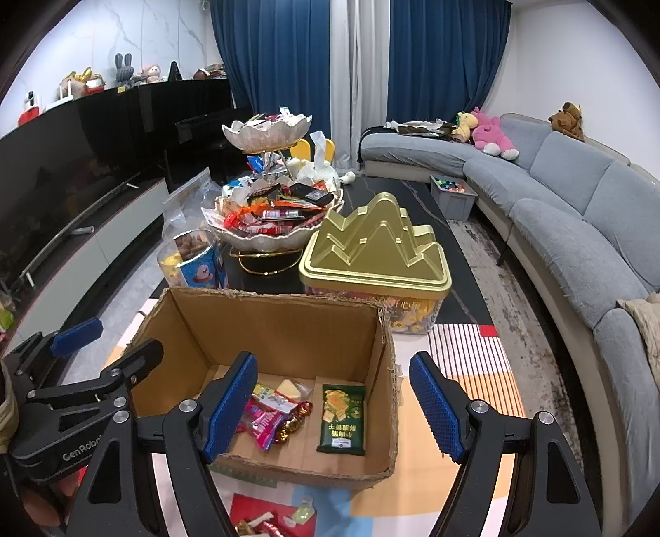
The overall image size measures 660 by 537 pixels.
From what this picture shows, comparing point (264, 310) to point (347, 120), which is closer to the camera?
point (264, 310)

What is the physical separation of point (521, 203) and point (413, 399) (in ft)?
3.48

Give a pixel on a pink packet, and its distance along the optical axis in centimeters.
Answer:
(260,426), 23.2 centimeters

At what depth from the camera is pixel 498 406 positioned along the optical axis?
26.9 cm

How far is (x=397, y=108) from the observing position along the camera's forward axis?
1.94 m

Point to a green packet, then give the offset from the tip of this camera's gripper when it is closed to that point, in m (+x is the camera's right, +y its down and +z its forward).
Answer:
(342, 417), offset (0.009, 0.113, 0.129)

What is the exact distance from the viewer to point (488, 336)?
358mm

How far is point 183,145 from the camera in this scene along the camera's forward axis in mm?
1261

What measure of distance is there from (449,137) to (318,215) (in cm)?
194.1

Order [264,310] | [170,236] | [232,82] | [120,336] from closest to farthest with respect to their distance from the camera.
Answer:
1. [264,310]
2. [170,236]
3. [120,336]
4. [232,82]

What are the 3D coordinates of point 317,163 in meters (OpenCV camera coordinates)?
(-0.047, -0.353, 0.684)

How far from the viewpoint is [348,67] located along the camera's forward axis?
66.17 inches

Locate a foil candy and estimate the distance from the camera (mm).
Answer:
(295, 419), 256 mm

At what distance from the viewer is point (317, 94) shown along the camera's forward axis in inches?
73.53

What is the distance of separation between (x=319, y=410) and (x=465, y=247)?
1289 millimetres

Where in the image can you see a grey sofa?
(578, 231)

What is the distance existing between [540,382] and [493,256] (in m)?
0.77

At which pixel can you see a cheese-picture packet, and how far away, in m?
(291,388), 0.288 m

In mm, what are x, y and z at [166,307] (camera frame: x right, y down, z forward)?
(-181, 25, 232)

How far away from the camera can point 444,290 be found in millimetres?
304

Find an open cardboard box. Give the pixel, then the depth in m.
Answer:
(289, 322), 0.243 m

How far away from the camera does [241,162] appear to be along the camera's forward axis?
199.1cm
